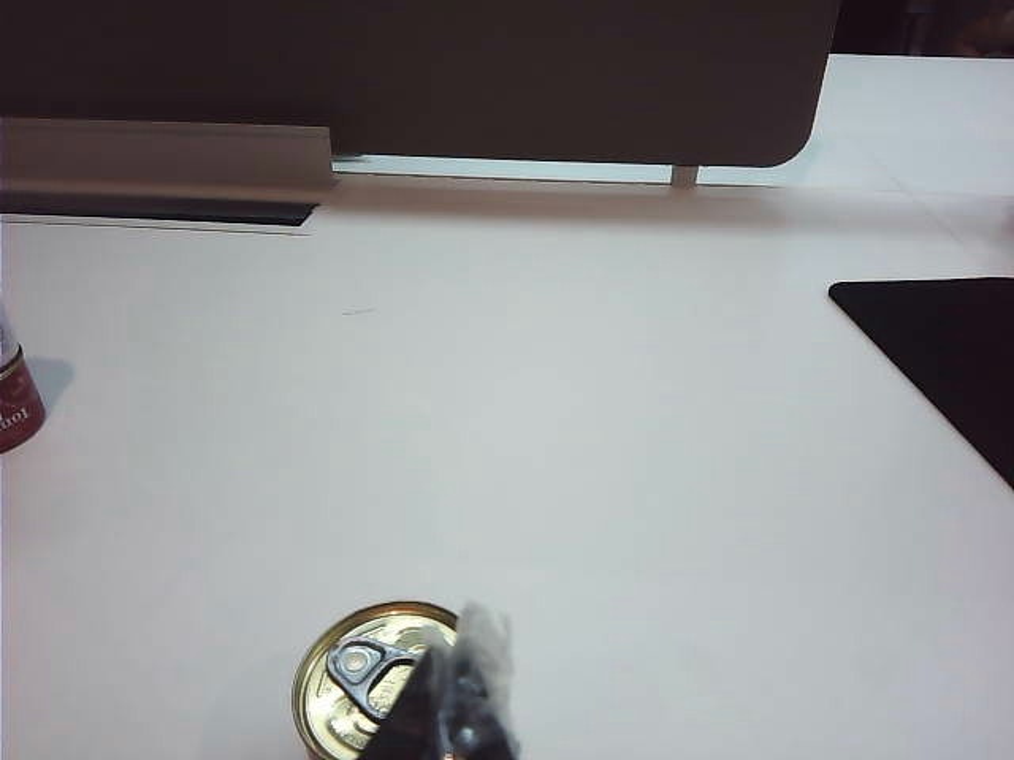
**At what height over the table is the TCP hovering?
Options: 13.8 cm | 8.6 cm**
13.8 cm

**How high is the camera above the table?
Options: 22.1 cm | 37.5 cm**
22.1 cm

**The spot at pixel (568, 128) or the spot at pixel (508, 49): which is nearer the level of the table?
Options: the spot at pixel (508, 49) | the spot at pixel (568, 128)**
the spot at pixel (568, 128)

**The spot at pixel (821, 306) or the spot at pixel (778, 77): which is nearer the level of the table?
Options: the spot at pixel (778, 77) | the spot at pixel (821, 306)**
the spot at pixel (821, 306)

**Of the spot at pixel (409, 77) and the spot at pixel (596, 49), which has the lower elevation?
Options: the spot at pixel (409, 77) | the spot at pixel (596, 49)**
the spot at pixel (409, 77)

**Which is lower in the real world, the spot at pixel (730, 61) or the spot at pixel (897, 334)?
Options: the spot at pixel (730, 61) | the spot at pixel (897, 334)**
the spot at pixel (897, 334)

